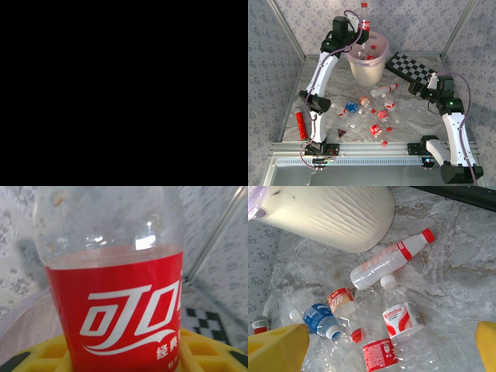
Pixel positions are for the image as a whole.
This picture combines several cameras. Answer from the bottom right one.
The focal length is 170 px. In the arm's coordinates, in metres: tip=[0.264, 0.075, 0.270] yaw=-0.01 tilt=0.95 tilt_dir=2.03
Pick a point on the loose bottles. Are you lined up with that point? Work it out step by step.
Loose bottles: at (401, 321)
Spot straight below the gripper: (472, 331)
Gap right in the image ≈ -0.103 m
Gap up in the image ≈ 0.019 m
Image right, in the arm's axes = (cos(yaw), sin(yaw)) = (cos(-0.01), sin(-0.01)) = (1.000, -0.010)
Image up, in the arm's axes = (-sin(yaw), cos(yaw)) = (0.010, 1.000)
Move = gap right · image right + gap up · image up = -0.103 · (1.000, -0.010) + 0.019 · (0.010, 1.000) = (-0.103, 0.020) m
Goal = tip + move = (0.264, 0.075) + (-0.103, 0.020) = (0.161, 0.095) m
Length of the move = √((-0.103)² + 0.020²) = 0.105 m
Lined up (within 0.02 m)? 0.105 ≥ 0.02, so no
